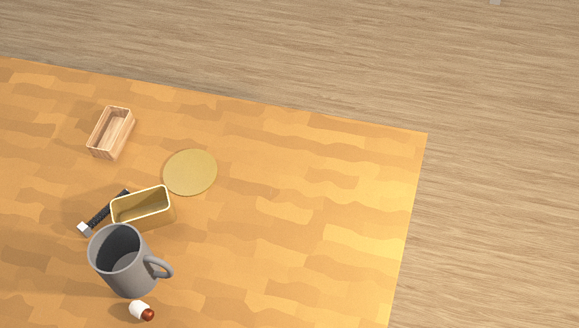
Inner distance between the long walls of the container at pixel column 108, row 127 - 0.043 m
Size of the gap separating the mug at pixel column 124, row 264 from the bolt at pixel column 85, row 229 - 0.060 m
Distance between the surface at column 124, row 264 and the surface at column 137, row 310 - 0.090 m
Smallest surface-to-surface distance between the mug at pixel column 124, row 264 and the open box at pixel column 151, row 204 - 0.027 m
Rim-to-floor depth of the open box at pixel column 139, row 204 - 0.044 m
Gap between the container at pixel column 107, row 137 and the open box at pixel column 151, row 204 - 0.104 m
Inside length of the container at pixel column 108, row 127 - 0.087 m
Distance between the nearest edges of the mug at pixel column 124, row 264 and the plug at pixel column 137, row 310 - 0.008 m
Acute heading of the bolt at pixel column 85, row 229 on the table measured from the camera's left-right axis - 48°
